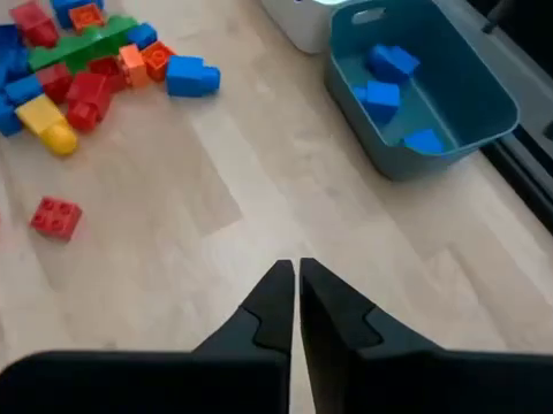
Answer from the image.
The offset in depth of pixel 536,25 relative to pixel 172,94 is 125 centimeters.
Pixel 302,367 appears at a camera distance of 33 centimeters.
Relative to the camera, pixel 358,229 sits at a depth of 40 centimeters.
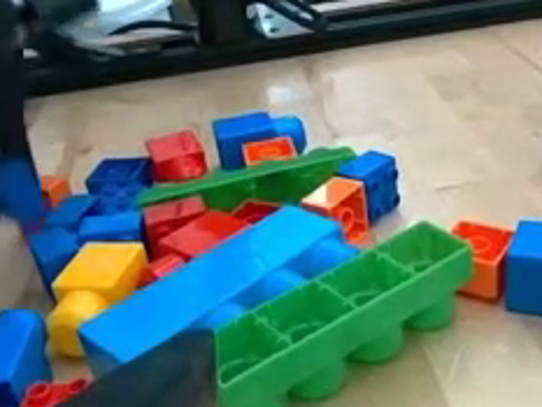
Pixel 324,236 appears at a camera distance of 36 centimeters.
Relative to the camera, pixel 412,305 sits at a depth of 31 centimeters.
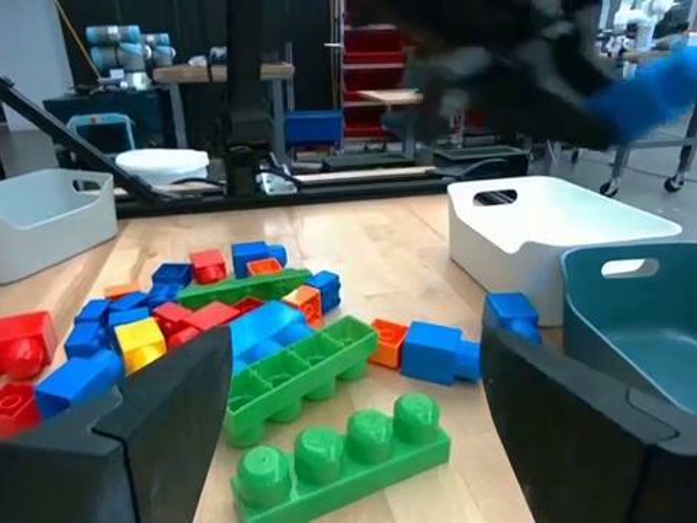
Pixel 633,366 appears at a camera distance of 30 centimeters.
Relative to the camera, pixel 230,166 sits at a depth of 71 centimeters.
